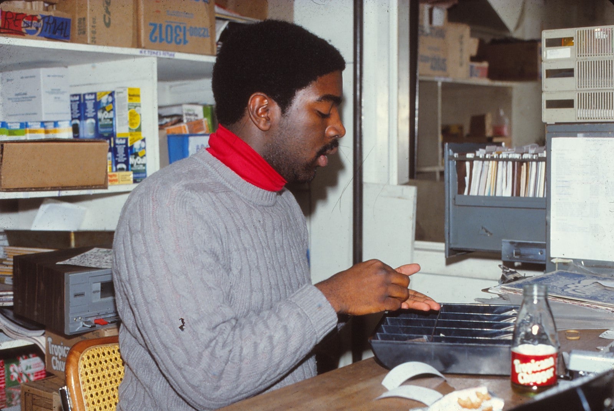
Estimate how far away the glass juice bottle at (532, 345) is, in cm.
101.0
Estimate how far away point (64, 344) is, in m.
1.927
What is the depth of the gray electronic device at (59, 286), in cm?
186.1
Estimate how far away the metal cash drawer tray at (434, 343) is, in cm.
115.2
